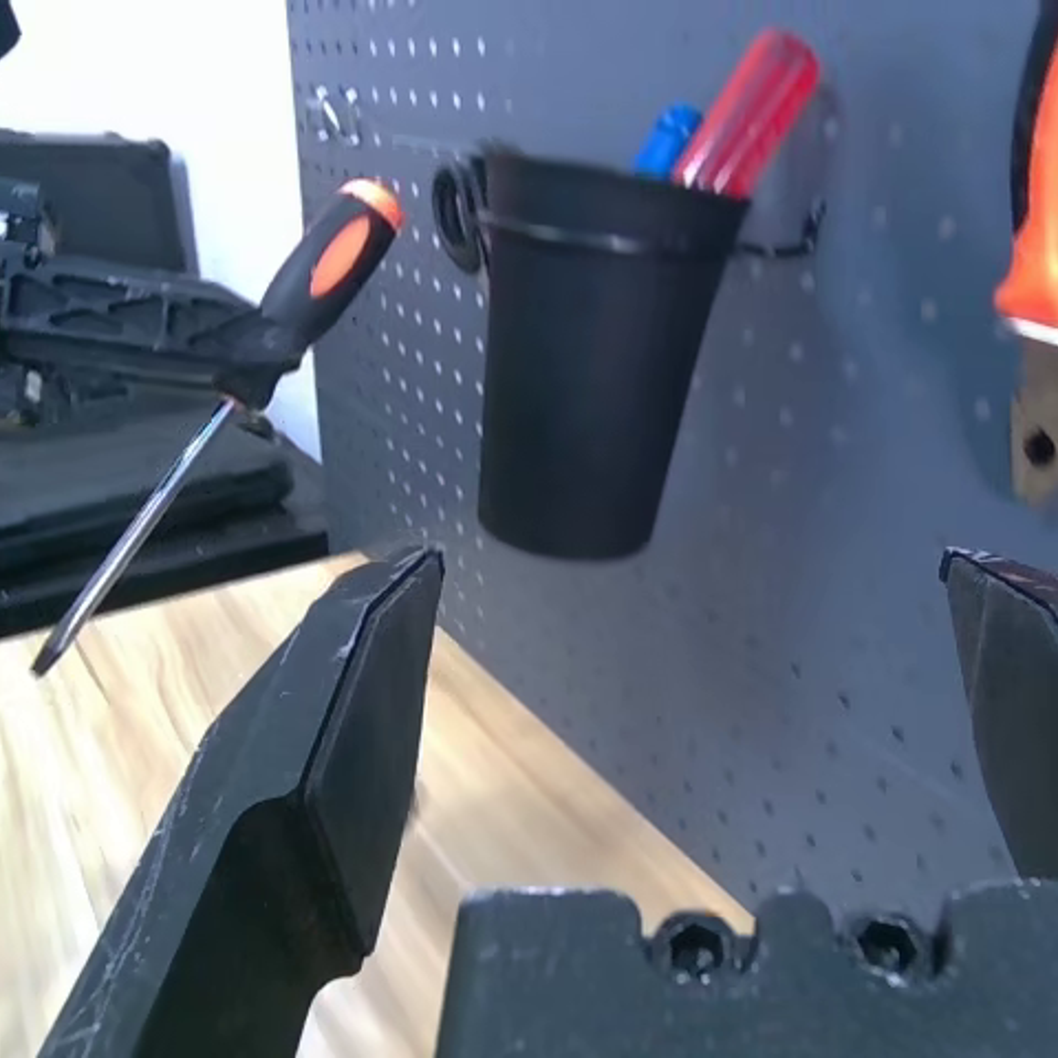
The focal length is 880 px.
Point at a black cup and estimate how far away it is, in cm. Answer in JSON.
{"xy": [607, 258], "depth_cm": 24.1}
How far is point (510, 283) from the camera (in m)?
0.255
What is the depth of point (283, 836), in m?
0.078
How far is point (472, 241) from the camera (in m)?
0.397
